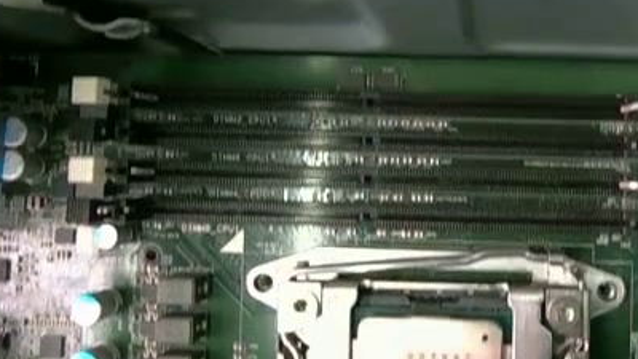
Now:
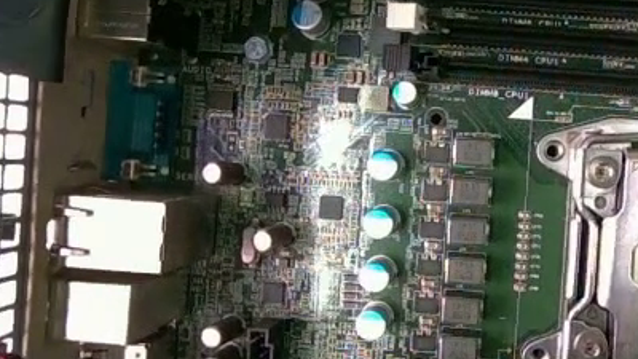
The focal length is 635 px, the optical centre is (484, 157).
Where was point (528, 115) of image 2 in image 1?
[239, 248]
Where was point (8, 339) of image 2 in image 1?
out of view
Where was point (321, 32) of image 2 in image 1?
[37, 176]
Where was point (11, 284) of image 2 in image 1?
out of view
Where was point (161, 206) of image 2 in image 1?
out of view
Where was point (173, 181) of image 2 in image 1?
out of view
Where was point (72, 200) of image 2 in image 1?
out of view
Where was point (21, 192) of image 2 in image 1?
out of view
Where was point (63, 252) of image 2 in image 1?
out of view
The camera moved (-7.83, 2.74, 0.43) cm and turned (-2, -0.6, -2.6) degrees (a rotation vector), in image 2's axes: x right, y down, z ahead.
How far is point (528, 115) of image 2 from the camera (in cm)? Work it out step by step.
Match in image 1: (239, 248)
Lens distortion: small
Corrected for the turn = (239, 248) rotated by (2, 0.6, 2.6) degrees = (244, 214)
Shift in x = 244 - 528 = -284 px
Pixels from centre = 244 - 484 = -240 px
Depth = (focal length · move right - pixels from centre · move ahead) / shift = (635 · (-7.83) - (-240) · 0.43) / (-284) = (-4972.05 - (-103.2)) / (-284) = -4868.85 / (-284) = 17.1 cm
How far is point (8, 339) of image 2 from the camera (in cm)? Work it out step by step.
Match in image 1: out of view, so can't triangulate
Depth by eye ≈ 13.4 cm
